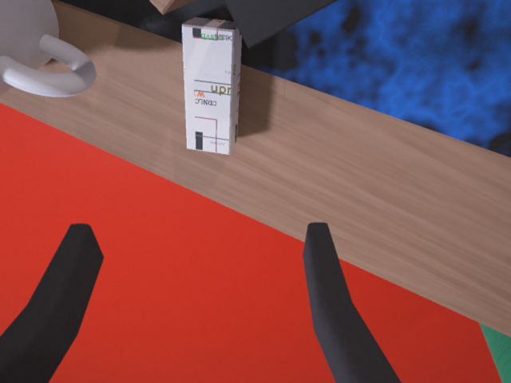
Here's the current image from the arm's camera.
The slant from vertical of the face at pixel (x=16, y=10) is 7°.
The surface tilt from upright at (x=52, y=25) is 7°.
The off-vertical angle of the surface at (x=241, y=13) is 90°.
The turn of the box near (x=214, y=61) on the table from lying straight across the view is 86°.
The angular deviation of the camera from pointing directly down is 36°.
